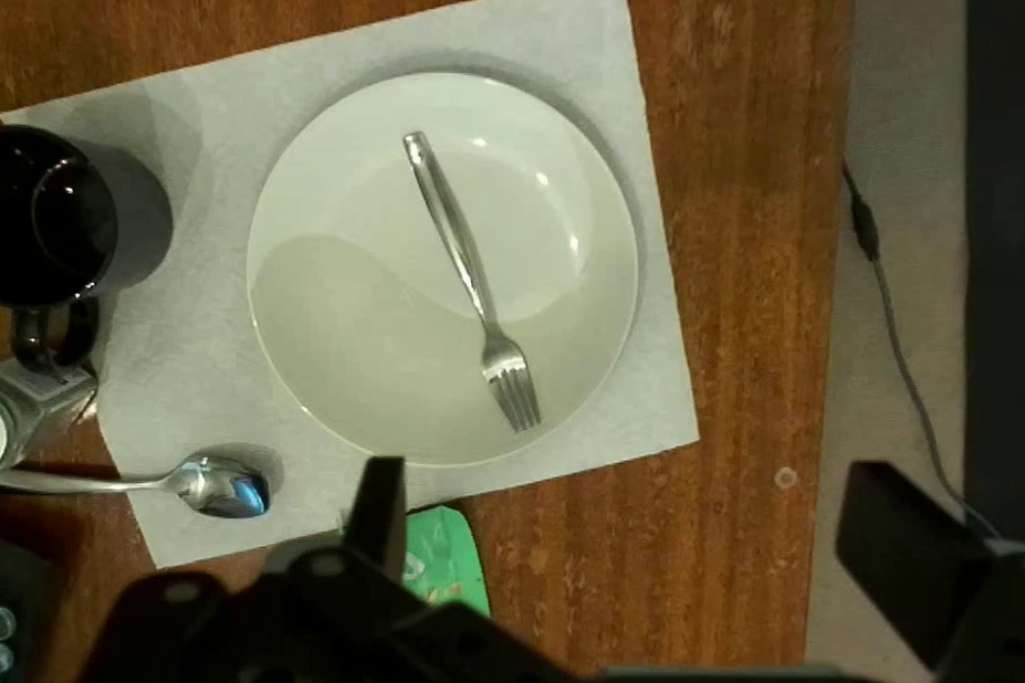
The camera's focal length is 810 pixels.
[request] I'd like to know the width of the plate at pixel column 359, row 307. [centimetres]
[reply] 22 centimetres wide.
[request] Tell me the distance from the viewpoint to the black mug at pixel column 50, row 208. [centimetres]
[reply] The camera is 45 centimetres from the black mug at pixel column 50, row 208.
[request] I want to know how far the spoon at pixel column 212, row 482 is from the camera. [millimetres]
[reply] Somewhere near 475 millimetres.
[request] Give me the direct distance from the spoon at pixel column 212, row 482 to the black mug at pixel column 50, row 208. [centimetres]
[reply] Looks like 18 centimetres.
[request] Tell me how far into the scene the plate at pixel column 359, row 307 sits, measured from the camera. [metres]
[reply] I'd say 0.48 metres.
